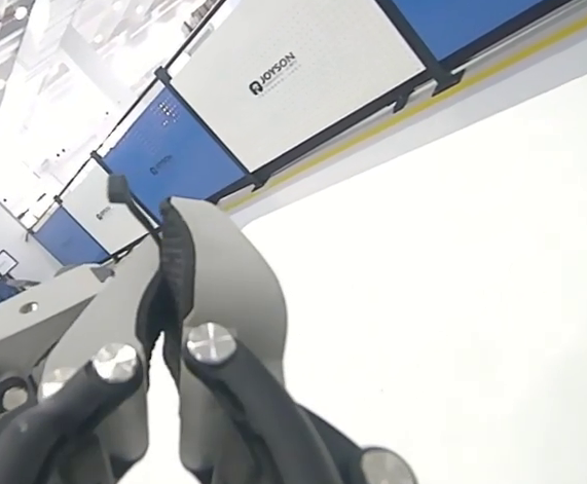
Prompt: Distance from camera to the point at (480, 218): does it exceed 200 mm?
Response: yes

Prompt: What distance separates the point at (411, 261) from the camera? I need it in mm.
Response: 383 mm

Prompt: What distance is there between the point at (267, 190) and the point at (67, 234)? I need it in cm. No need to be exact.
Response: 279 cm

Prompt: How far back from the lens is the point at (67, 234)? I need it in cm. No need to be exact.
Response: 473 cm

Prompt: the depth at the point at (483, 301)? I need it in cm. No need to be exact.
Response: 31 cm

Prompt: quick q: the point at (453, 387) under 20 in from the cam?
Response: yes

